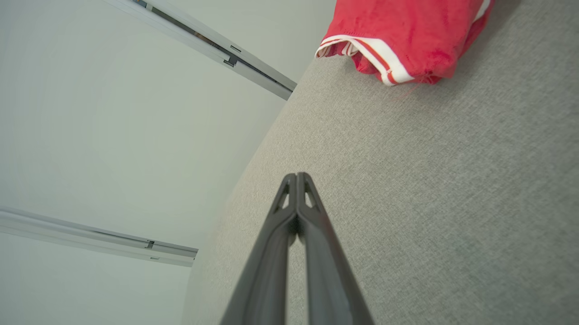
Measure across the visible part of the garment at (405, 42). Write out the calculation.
Physical size ~ 14.5 cm
Edge pixels: (321, 42), (472, 42)
Apparent size = 472 - 321 = 151 px
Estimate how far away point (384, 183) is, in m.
0.183
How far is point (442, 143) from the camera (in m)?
0.155
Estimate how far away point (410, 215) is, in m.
0.158
